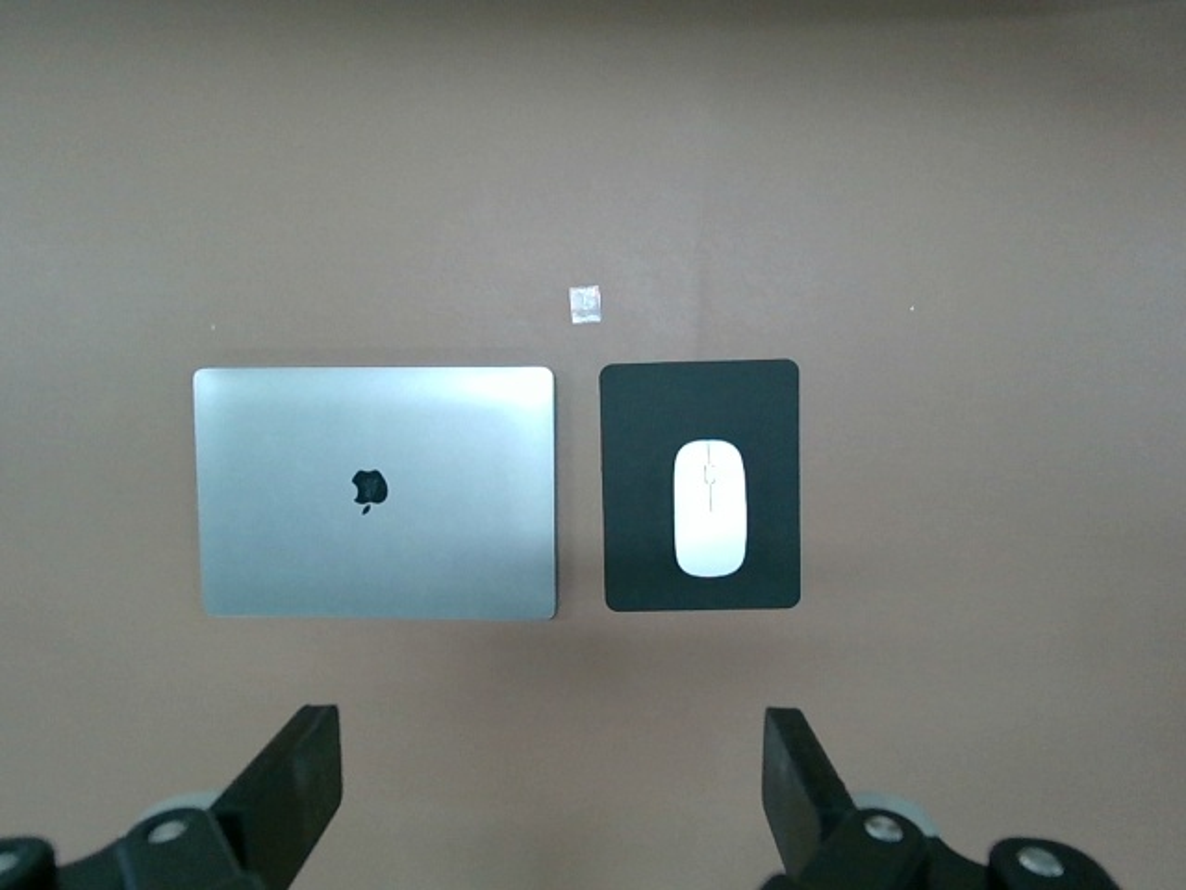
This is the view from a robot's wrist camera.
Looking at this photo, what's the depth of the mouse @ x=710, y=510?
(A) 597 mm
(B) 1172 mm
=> (A)
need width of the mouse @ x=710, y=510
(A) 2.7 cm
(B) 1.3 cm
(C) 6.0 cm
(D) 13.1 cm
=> (C)
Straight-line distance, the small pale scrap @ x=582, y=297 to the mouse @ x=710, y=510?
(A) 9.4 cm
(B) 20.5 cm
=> (B)
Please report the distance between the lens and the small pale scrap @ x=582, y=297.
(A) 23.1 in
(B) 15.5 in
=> (A)
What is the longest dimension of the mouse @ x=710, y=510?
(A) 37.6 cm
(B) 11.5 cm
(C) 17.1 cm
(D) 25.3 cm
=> (B)
